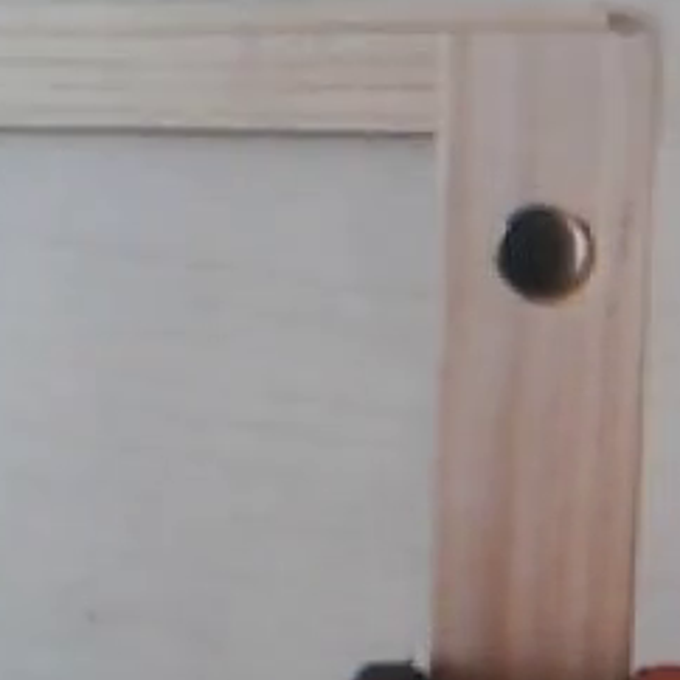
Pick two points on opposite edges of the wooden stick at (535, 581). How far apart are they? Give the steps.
True span: about 1.5 cm
Endpoints: (437, 579), (631, 583)
Span in the image = sqrt((631 - 437)^2 + (583 - 579)^2) = 194 px
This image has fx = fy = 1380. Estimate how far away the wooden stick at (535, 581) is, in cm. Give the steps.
Distance from the camera = focal length * true span / span in the image = 1380 * 1.5 / 194 = 10.7 cm
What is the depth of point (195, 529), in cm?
20.6
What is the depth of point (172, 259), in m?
0.203
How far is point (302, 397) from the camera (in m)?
0.203
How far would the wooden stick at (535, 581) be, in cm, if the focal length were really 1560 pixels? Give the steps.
Distance from the camera = focal length * true span / span in the image = 1560 * 1.5 / 194 = 12.1 cm
